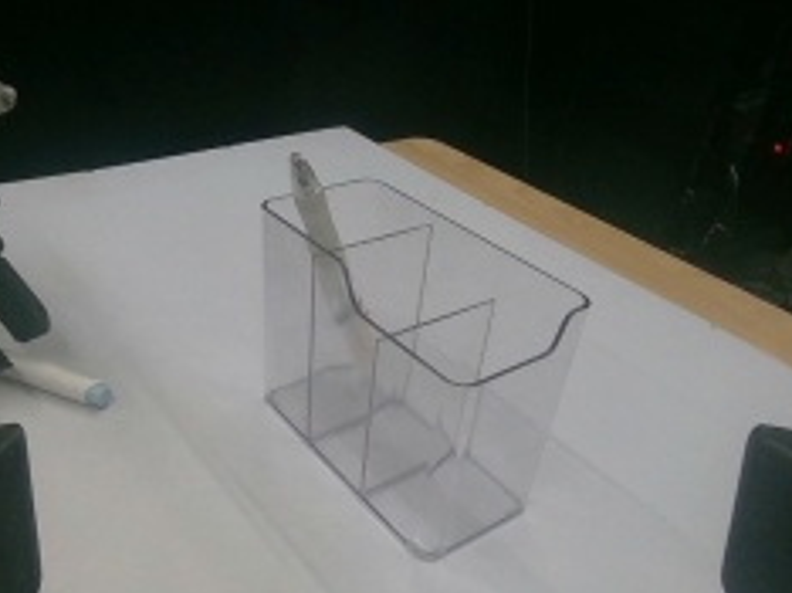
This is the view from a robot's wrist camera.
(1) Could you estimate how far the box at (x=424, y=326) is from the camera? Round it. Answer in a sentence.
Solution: The range from the camera to the box at (x=424, y=326) is 27 cm.
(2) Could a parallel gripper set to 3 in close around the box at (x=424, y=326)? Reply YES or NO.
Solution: NO
